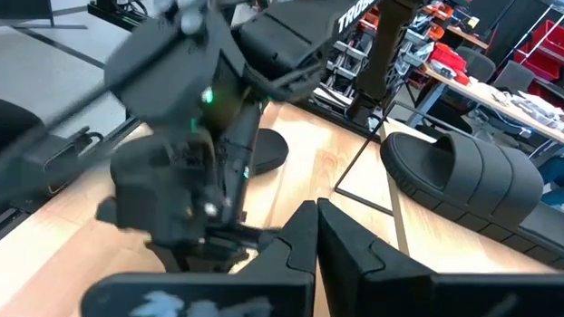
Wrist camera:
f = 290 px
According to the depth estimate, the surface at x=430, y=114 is 2.548 metres from the camera.
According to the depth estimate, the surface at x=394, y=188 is 0.289 metres from the camera.
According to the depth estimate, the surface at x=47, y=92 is 1.530 metres from the camera.
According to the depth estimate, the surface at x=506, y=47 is 3.850 metres from the camera.
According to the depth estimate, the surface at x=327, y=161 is 0.543 metres from the camera.
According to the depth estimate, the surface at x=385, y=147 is 0.298 metres from the camera.
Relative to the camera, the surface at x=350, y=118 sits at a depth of 0.670 metres.
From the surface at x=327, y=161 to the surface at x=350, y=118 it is 0.176 metres.
